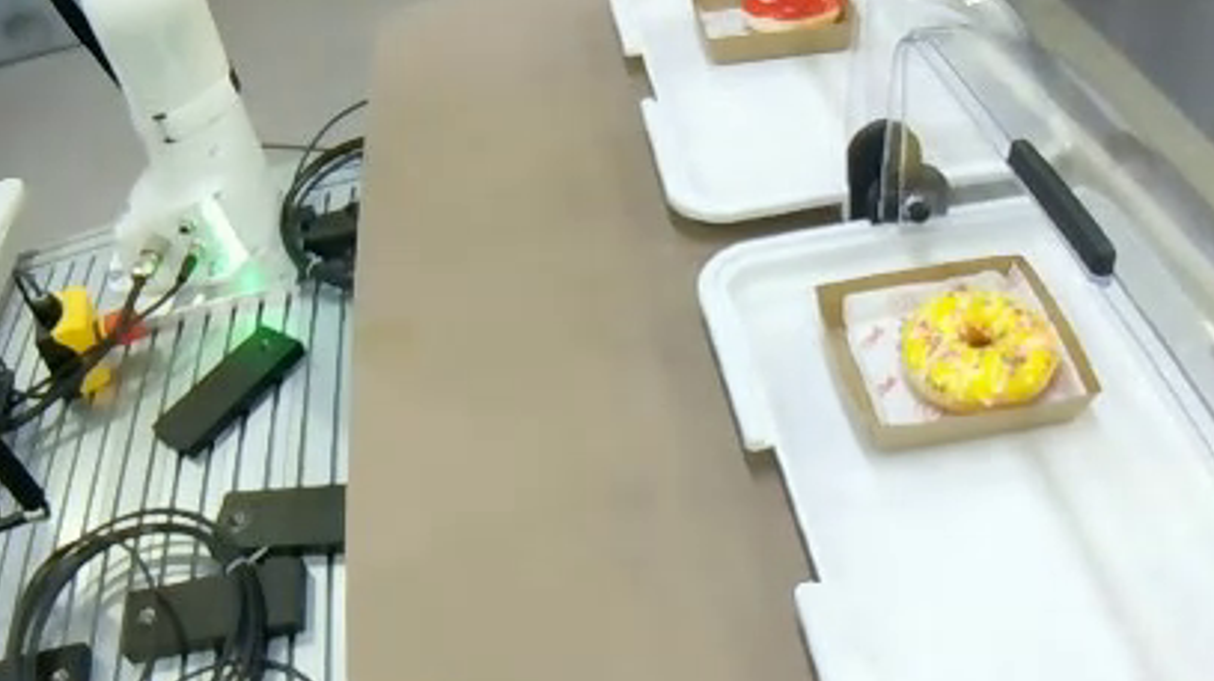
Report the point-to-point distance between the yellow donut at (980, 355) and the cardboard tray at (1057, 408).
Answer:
Looks like 56 millimetres.
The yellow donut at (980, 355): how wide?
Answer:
Looks like 93 millimetres.
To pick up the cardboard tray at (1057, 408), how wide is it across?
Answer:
Around 152 millimetres, I'd say.
